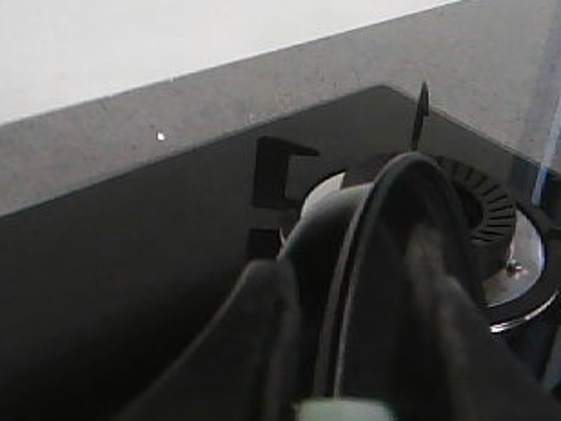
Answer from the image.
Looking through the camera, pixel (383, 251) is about 18cm away.
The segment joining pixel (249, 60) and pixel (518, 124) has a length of 24cm.
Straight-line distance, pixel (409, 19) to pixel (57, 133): 41cm.
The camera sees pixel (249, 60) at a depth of 78cm.
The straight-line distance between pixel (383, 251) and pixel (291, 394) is 8cm.
